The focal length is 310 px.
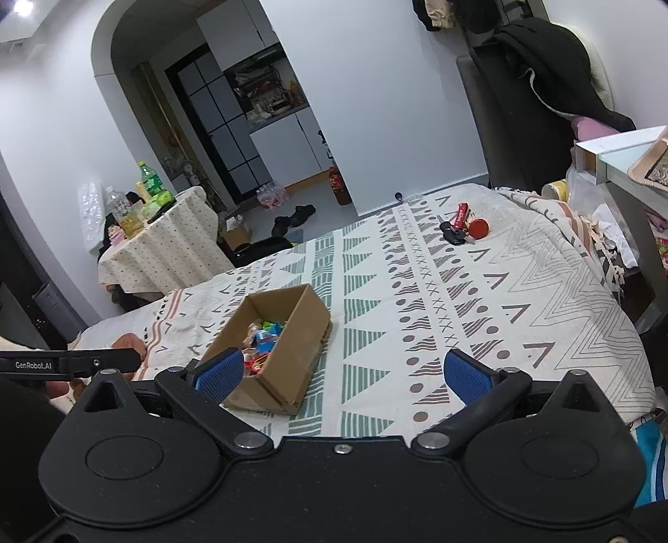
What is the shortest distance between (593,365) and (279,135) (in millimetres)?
2964

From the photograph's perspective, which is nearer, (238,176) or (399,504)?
(399,504)

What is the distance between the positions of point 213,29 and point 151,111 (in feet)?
4.14

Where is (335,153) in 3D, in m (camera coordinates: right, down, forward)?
(-0.041, -0.678, 1.649)

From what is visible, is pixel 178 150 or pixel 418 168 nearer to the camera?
pixel 418 168

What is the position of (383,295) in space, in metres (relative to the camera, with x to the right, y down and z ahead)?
(0.076, 0.039, 0.584)

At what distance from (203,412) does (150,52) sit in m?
4.12

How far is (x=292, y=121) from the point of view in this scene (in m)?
2.63

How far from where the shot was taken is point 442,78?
54.04 inches

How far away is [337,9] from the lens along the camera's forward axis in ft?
3.83

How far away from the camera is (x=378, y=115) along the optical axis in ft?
4.97

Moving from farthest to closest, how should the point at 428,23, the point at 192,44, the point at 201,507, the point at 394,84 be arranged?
the point at 192,44
the point at 394,84
the point at 428,23
the point at 201,507

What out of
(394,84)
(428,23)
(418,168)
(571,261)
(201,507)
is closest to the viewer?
(201,507)

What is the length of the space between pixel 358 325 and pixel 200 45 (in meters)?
3.63

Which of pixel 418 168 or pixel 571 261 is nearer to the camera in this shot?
pixel 571 261

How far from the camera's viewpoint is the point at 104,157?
1.52 m

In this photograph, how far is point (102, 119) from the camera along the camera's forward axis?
4.527 feet

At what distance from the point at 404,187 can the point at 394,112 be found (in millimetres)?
454

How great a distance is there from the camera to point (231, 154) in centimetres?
329.1

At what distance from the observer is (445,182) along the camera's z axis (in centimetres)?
173.0

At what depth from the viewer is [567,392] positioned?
65mm

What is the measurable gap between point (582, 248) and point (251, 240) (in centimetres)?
236.8

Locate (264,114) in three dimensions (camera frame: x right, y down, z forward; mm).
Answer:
(-760, -1560, 2689)
